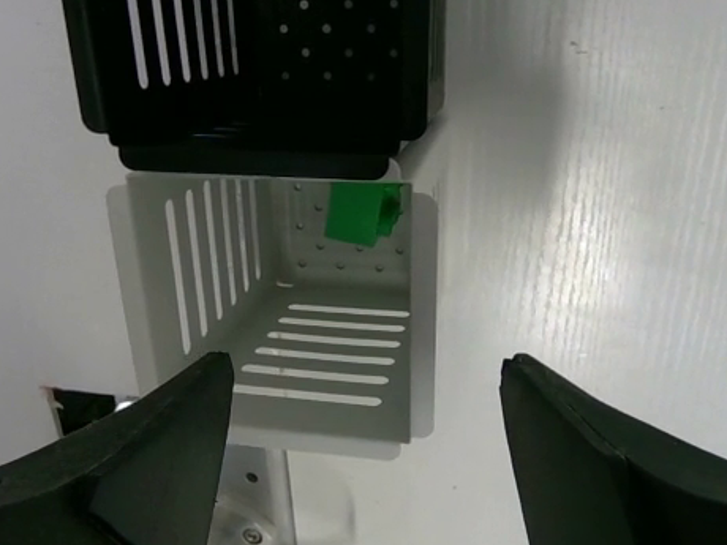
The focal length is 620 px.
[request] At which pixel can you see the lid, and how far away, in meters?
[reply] I can't spot any lid.
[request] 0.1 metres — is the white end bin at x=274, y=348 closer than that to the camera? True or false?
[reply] False.
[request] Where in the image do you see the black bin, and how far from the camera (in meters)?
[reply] x=334, y=16, 0.232 metres
